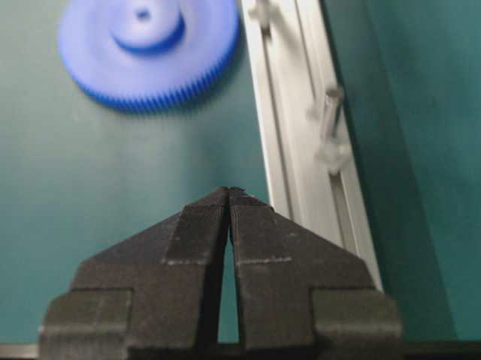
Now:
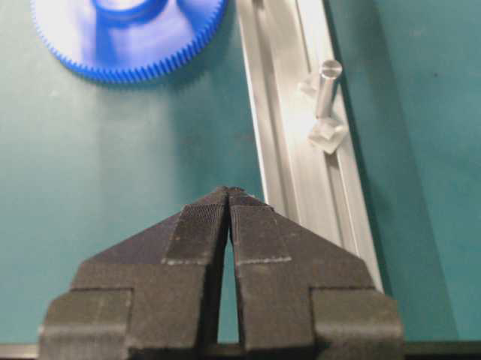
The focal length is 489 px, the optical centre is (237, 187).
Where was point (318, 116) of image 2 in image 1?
[322, 139]
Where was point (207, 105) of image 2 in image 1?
[218, 129]
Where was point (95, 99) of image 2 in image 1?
[114, 123]
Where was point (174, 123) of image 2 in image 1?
[187, 145]
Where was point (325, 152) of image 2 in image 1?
[329, 172]
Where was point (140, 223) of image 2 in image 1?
hidden
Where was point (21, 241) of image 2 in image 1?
[39, 255]
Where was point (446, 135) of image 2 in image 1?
[444, 157]
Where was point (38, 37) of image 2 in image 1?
[63, 68]
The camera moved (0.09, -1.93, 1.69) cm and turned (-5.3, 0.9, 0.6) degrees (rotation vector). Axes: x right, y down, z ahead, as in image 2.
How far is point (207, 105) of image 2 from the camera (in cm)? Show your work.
Same point in image 1: (218, 129)
Lens distortion: small
Corrected for the turn = (218, 129) rotated by (5.3, -0.9, -0.6) degrees = (209, 83)
Shift in y = 83 - 105 = -22 px
Pixels from centre = 83 - 187 = -104 px
Depth = (focal length · move down - pixels from centre · move ahead) / shift = (489 · (-1.93) - (-104) · 1.69) / (-22) = (-943.77 - (-175.76)) / (-22) = -768.01 / (-22) = 34.9 cm
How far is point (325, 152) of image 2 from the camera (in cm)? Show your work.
Same point in image 1: (329, 172)
Lens distortion: small
Corrected for the turn = (329, 172) rotated by (5.3, -0.9, -0.6) degrees = (321, 126)
Shift in y = 126 - 152 = -26 px
Pixels from centre = 126 - 187 = -61 px
Depth = (focal length · move down - pixels from centre · move ahead) / shift = (489 · (-1.93) - (-61) · 1.69) / (-26) = (-943.77 - (-103.09)) / (-26) = -840.68 / (-26) = 32.3 cm
